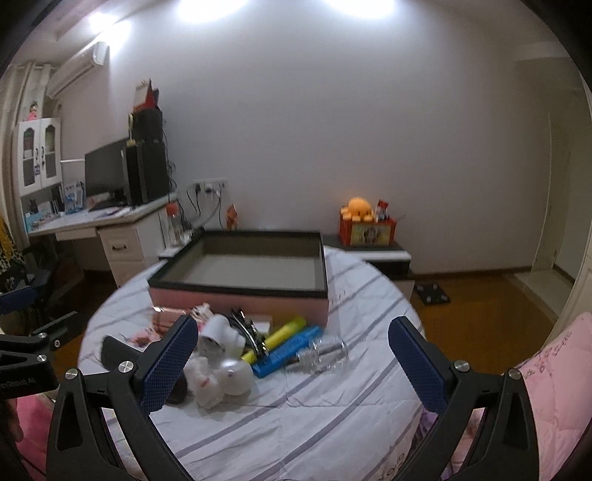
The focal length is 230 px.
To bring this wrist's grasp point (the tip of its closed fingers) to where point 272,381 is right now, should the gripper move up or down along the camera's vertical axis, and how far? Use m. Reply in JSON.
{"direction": "down", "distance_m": 0.105}

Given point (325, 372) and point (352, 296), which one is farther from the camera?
point (352, 296)

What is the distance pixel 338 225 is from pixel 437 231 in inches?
32.67

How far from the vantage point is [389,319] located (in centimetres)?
31.1

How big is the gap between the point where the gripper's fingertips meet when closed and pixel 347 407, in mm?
143

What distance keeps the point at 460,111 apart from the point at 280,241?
5.876 ft

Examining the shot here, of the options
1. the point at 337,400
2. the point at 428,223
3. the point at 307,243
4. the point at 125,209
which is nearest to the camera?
the point at 337,400

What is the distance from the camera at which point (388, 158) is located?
4.348 feet

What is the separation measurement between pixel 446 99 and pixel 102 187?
261.3cm

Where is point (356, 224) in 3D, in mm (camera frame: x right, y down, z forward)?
(381, -171, 1288)

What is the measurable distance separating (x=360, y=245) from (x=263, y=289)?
1.150m

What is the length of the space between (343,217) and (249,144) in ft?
2.413

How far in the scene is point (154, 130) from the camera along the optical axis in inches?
42.04

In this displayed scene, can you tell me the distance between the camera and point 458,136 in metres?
1.208

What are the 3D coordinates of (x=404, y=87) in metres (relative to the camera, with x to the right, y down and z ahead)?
(0.770, -1.126, 1.101)

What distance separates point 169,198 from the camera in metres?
1.301

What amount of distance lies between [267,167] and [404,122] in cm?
97.8

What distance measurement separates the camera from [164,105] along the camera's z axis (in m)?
1.149

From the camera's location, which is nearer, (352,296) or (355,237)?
(352,296)

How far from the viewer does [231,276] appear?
1.408 feet

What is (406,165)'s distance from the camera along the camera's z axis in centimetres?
133.8

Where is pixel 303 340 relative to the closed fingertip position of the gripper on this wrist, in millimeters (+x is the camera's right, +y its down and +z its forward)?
(14, 71, 140)

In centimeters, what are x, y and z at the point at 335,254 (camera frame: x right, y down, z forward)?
(9.9, 0.2, 51.6)

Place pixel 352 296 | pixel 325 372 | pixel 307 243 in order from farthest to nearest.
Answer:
pixel 307 243, pixel 352 296, pixel 325 372

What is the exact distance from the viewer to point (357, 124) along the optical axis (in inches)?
48.79

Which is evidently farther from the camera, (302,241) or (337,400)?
(302,241)

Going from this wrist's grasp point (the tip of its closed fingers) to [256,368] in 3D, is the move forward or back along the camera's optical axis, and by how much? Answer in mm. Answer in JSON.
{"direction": "forward", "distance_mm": 105}
